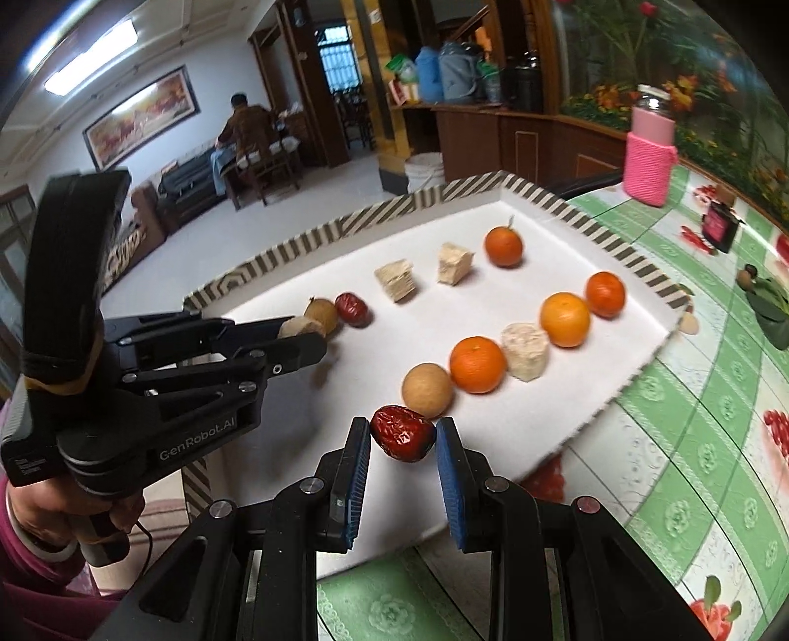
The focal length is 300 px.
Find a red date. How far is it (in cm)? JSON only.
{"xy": [353, 309], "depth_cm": 19.5}
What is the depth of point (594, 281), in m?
0.174
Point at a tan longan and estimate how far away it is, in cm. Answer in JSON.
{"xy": [427, 390], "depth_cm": 14.4}
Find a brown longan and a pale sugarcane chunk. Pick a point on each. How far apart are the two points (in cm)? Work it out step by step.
Brown longan: at (323, 313), depth: about 19.1 cm
Pale sugarcane chunk: at (301, 327), depth: about 16.6 cm
Difference in the image plane: about 1.2 cm
Depth difference = 19.1 - 16.6 = 2.5 cm
Distance = sqrt(difference in the image plane^2 + depth difference^2) = sqrt(1.2^2 + 2.5^2) = 2.8 cm
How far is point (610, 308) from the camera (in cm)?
16.8
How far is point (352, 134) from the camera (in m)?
3.327
